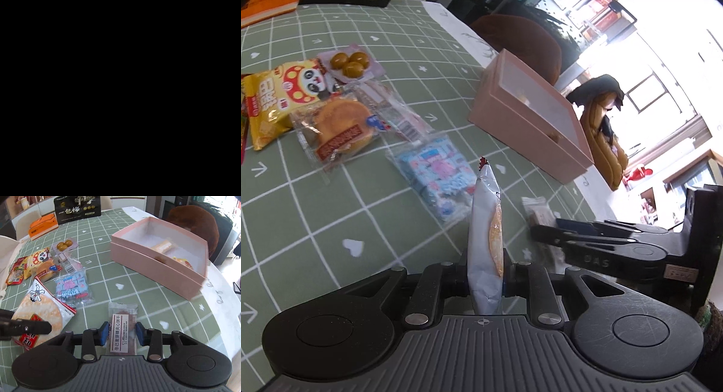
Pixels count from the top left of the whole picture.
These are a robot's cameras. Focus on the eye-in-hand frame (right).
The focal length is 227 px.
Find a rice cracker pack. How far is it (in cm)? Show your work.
Location: (485, 237)
Edges: (468, 239), (502, 239)
Span in the image = 502 − 468 = 34 px
True span ≈ 1.5 cm
Depth = focal length × true span / span in the image = 227 × 1.5 / 34 = 10.0 cm
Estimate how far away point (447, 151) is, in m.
0.23
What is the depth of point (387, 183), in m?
0.19
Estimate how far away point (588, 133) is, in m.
1.76
